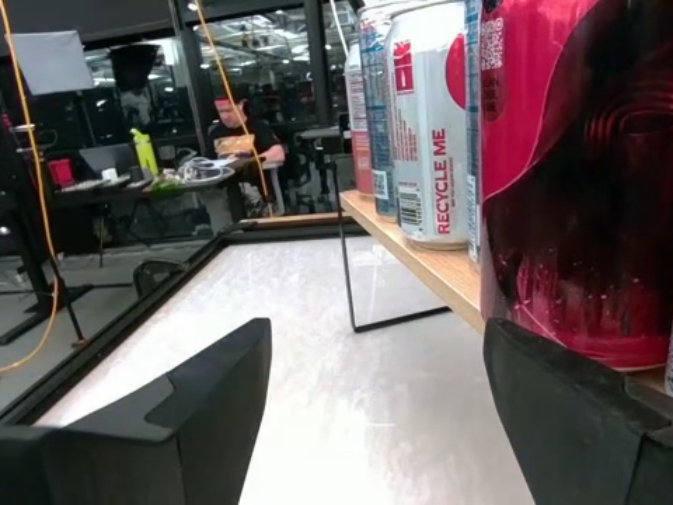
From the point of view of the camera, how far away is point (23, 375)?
2.141m

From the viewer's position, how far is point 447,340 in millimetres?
445

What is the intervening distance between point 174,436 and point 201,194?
2.647 m

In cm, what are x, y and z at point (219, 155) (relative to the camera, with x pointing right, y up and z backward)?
(-81.7, 67.8, -316.1)

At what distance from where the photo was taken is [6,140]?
6.938ft

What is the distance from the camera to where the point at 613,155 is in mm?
114

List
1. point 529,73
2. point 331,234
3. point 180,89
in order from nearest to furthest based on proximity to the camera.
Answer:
point 529,73
point 331,234
point 180,89

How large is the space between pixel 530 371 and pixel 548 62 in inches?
3.14

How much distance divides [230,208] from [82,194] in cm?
72.8

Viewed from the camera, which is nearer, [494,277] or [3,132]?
[494,277]

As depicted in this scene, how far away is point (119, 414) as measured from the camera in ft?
0.201

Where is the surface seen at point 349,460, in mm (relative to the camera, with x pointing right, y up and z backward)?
(9, -146, -315)

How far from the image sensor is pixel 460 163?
22.4cm

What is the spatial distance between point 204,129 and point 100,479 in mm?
3609

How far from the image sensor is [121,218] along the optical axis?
383.5cm

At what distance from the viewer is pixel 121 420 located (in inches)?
2.35

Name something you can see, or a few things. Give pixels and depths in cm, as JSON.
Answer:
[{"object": "red can", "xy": [583, 167], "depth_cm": 11.9}]

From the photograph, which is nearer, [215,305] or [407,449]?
[407,449]
